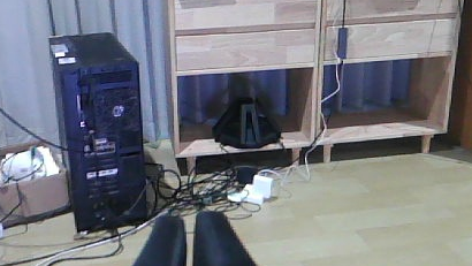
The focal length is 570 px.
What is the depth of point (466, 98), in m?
2.498
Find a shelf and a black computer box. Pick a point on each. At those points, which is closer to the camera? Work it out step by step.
Shelf: at (249, 31), depth ≈ 216.6 cm
Black computer box: at (100, 129), depth ≈ 185.5 cm
Comparison: 185.5 < 216.6
Closer to the camera: black computer box
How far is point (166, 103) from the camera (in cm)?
263.5
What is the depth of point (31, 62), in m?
2.465
